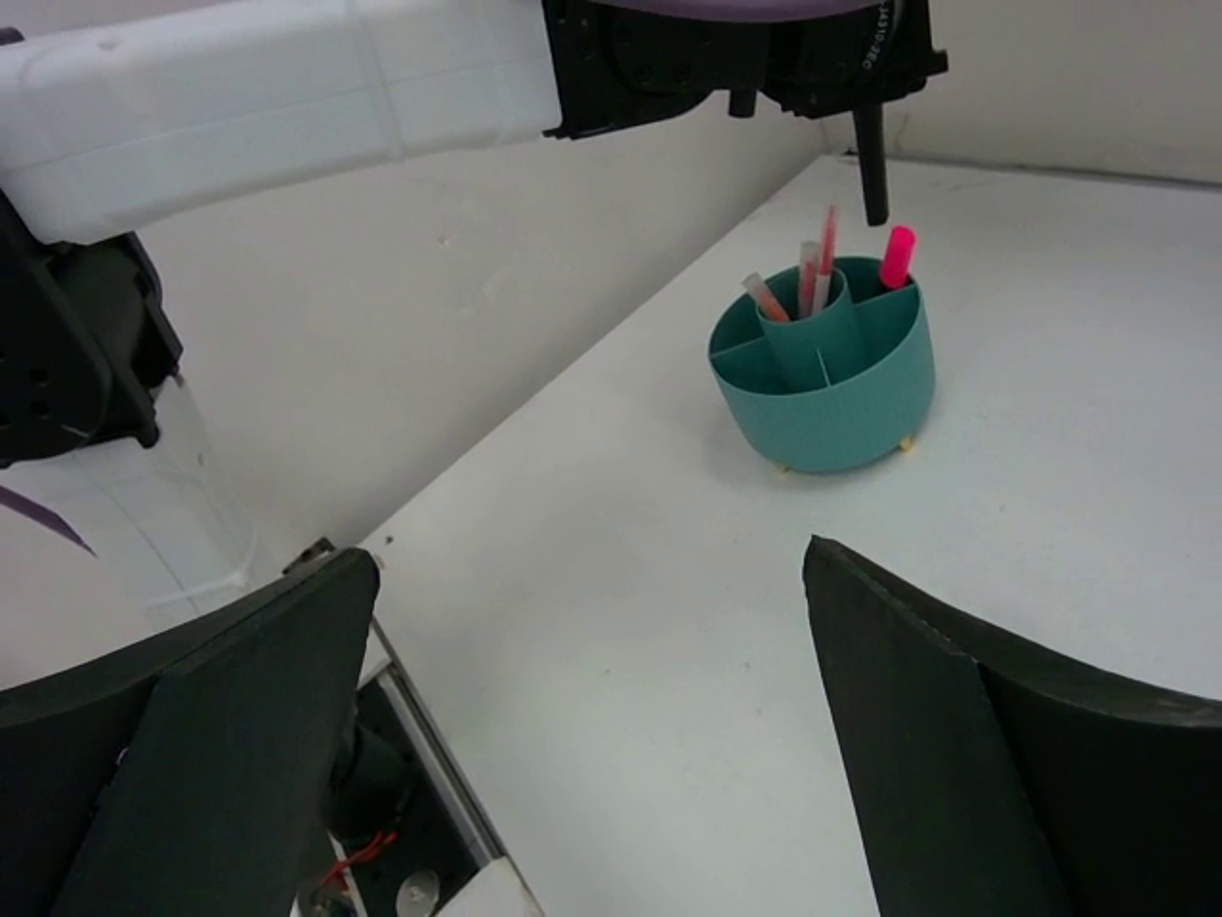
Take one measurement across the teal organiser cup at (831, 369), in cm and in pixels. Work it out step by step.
Physical size ≈ 13.7 cm
Edges: (729, 409), (929, 331)
Apparent size = √((929 - 729)² + (409 - 331)²) = 215 px
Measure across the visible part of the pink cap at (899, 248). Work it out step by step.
Physical size ≈ 4.1 cm
Edges: (890, 289), (905, 226)
Apparent size = √((905 - 890)² + (289 - 226)²) = 65 px
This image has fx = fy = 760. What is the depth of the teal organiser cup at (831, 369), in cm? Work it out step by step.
Depth = focal length · physical size / apparent size = 760 · 13.7 / 215 = 48.4 cm
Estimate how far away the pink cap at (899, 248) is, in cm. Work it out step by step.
Depth = focal length · physical size / apparent size = 760 · 4.1 / 65 = 47.9 cm
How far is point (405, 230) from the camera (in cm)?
69.0
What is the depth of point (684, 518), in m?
0.577
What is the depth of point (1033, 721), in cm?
6.8
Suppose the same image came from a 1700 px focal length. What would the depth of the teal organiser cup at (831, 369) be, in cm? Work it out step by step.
Depth = focal length · physical size / apparent size = 1700 · 13.7 / 215 = 108.3 cm
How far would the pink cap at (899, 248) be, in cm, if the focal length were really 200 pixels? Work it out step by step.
Depth = focal length · physical size / apparent size = 200 · 4.1 / 65 = 12.6 cm
